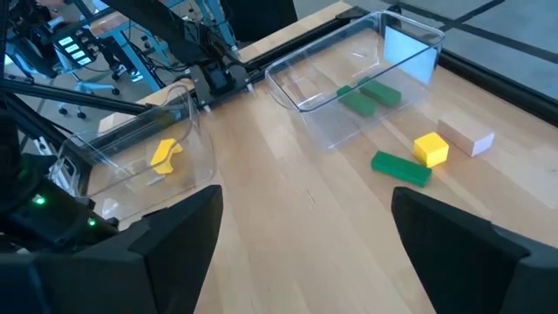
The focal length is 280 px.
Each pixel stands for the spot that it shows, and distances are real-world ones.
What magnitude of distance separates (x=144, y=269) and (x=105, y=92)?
2791mm

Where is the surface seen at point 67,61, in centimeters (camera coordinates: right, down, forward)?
(-120.3, -53.1, 158.7)

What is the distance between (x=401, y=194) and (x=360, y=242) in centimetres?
25.4

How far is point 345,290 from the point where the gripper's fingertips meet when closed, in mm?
242

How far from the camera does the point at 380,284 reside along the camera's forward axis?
0.970ft

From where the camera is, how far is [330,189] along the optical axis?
394mm

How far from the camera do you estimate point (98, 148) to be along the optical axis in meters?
0.59

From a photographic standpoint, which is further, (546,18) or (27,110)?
(546,18)

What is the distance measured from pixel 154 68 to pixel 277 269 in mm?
1874

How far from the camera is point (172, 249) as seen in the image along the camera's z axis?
73mm

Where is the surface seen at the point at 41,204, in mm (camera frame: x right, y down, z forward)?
(-219, 47, 257)

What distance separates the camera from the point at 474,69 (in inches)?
17.01

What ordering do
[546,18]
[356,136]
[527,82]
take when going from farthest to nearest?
[546,18], [527,82], [356,136]

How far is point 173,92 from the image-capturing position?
2.320 ft

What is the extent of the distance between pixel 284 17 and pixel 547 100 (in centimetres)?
223.7

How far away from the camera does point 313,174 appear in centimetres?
41.9

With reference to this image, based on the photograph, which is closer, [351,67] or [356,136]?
[356,136]

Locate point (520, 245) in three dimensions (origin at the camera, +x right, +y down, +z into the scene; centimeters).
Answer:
(5.6, 2.1, 6.4)

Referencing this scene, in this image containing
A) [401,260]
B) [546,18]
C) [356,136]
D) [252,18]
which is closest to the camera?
[401,260]

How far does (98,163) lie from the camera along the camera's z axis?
601mm

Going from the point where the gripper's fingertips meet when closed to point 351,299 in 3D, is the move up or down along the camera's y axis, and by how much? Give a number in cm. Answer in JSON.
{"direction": "down", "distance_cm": 13.6}

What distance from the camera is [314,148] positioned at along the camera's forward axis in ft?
1.48

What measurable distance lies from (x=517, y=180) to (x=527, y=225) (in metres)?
0.06

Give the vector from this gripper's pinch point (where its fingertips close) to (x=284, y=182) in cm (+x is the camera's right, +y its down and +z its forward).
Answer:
(0.1, 2.5, 31.6)

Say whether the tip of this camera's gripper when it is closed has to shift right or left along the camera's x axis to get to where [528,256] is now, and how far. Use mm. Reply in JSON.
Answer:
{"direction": "right", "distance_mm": 43}

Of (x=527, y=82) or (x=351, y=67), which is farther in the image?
(x=527, y=82)

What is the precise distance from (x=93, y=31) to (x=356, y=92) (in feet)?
5.43
